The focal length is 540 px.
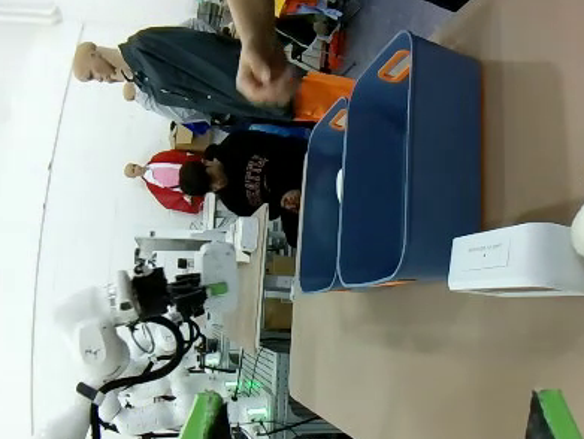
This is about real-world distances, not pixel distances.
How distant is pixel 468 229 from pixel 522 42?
0.668ft

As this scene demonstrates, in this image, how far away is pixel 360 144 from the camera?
71.9 centimetres

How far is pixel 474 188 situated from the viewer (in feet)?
1.78

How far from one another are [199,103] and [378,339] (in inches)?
66.70

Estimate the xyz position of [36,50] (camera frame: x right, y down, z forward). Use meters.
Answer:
(-2.900, -1.904, 5.455)

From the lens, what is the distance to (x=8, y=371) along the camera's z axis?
4941mm

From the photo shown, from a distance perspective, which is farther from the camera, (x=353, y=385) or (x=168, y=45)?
(x=168, y=45)

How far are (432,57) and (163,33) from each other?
5.939 ft

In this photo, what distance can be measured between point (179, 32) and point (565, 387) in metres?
2.10

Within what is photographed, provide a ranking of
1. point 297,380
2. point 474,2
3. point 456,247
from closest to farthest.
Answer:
point 456,247 < point 474,2 < point 297,380

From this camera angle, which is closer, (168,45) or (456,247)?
(456,247)

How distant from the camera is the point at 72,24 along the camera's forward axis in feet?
18.45

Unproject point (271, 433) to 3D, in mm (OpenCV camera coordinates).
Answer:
(-101, 862, 2081)

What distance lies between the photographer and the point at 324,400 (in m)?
1.00

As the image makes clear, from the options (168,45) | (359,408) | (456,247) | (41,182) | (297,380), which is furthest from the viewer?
(41,182)

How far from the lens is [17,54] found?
17.645 ft

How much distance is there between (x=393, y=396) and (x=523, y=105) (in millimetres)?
423

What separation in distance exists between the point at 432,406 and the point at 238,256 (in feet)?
6.40

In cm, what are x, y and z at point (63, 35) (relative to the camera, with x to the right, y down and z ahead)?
(-263.1, -208.9, 557.5)

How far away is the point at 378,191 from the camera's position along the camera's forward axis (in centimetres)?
71.2

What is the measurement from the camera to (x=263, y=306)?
2179 mm

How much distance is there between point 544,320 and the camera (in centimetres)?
42.5

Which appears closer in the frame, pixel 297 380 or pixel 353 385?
pixel 353 385
